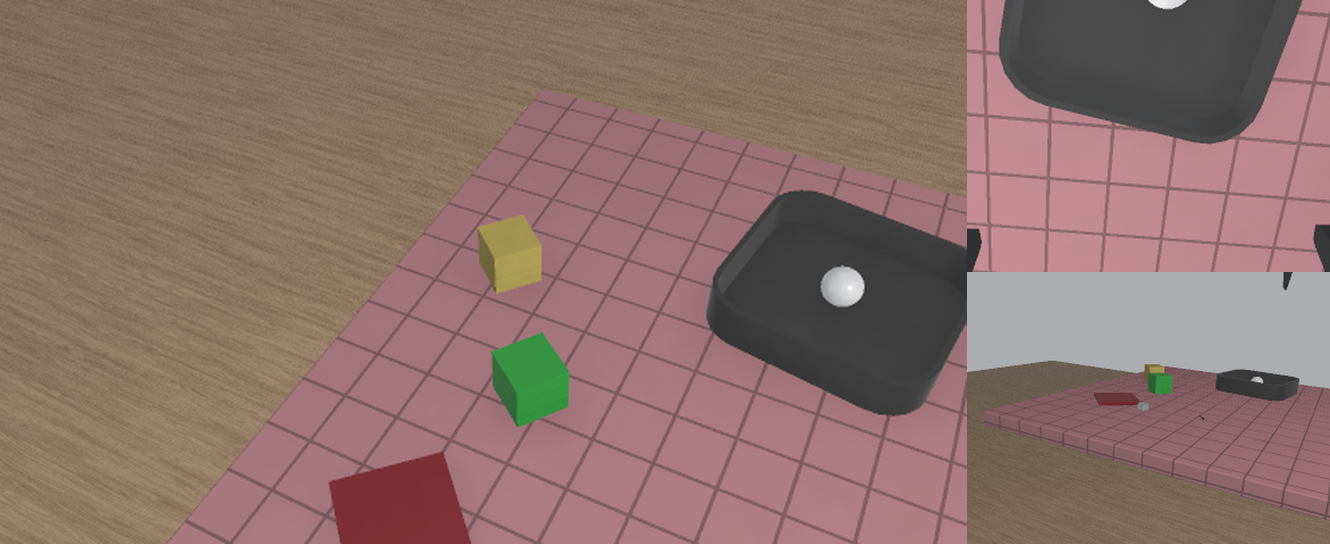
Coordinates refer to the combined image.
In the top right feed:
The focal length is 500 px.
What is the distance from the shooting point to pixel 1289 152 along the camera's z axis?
46.6 centimetres

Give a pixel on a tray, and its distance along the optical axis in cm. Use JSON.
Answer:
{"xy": [1137, 47], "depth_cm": 42.4}

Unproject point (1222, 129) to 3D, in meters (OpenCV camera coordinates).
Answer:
(0.061, -0.005, 0.419)

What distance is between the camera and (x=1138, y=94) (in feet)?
1.441

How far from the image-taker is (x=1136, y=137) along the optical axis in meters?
0.457

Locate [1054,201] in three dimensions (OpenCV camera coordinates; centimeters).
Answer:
(-9.1, 6.3, 47.8)

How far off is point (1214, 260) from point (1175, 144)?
13.6 centimetres

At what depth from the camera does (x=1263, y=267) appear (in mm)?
512

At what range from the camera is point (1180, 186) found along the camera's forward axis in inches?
18.75

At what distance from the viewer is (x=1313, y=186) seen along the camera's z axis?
480mm

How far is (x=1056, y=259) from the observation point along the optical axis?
0.502 meters

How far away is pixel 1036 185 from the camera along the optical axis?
0.472 meters

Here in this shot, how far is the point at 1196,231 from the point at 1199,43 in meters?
0.185
